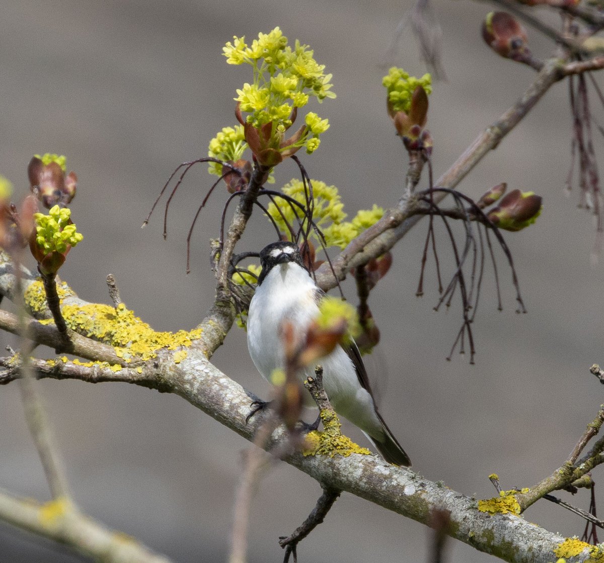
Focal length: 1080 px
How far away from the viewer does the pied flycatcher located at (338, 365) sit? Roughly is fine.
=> The depth is 57 centimeters.
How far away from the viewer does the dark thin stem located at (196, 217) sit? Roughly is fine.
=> The depth is 46 centimeters.
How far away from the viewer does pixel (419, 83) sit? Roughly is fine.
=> The depth is 46 centimeters.
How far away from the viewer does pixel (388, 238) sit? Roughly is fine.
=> The depth is 48 centimeters.
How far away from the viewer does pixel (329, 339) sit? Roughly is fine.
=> The depth is 27 centimeters.
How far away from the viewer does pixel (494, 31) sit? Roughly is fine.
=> The depth is 45 centimeters.
